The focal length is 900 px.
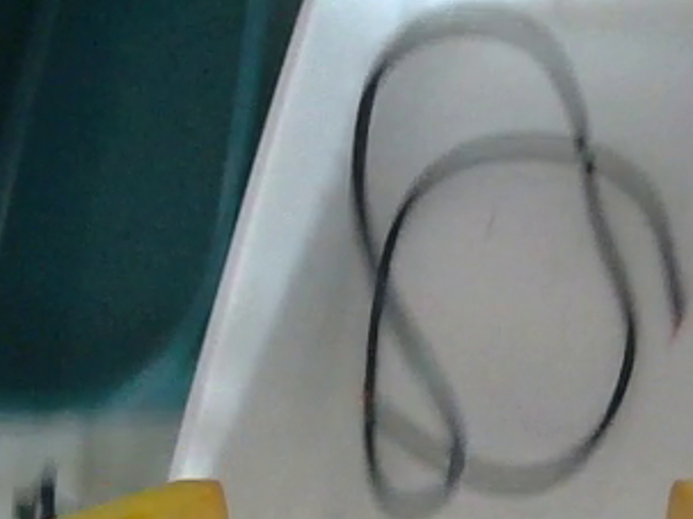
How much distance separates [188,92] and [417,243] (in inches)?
4.85

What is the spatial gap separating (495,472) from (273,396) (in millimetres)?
70

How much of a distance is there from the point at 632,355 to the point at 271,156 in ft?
0.40

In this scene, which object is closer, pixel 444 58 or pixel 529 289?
pixel 529 289

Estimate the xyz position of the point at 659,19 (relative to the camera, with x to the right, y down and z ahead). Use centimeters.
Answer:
(10.8, -8.2, 29.5)

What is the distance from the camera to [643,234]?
275mm

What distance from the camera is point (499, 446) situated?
0.27m

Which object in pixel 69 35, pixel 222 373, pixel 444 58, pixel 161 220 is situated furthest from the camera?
pixel 69 35

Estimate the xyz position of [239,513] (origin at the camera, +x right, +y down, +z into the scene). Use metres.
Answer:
(-0.029, 0.069, 0.257)

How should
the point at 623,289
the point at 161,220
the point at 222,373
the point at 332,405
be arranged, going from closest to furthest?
the point at 222,373
the point at 623,289
the point at 332,405
the point at 161,220

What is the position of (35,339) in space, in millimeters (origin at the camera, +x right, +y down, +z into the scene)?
(-116, 29, 355)

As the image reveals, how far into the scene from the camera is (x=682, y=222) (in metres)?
0.27

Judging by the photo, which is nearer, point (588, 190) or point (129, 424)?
point (588, 190)

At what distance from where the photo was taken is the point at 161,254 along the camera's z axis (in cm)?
34.5

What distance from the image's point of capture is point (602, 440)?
0.26 m

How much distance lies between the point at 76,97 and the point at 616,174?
23.1 cm

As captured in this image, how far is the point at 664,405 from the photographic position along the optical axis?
257 millimetres

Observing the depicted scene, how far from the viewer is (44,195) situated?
0.38 m

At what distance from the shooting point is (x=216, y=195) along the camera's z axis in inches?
13.54

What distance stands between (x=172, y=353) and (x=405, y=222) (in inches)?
3.75

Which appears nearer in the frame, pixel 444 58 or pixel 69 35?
pixel 444 58

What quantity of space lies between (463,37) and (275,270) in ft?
0.39

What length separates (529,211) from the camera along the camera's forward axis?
0.961 feet
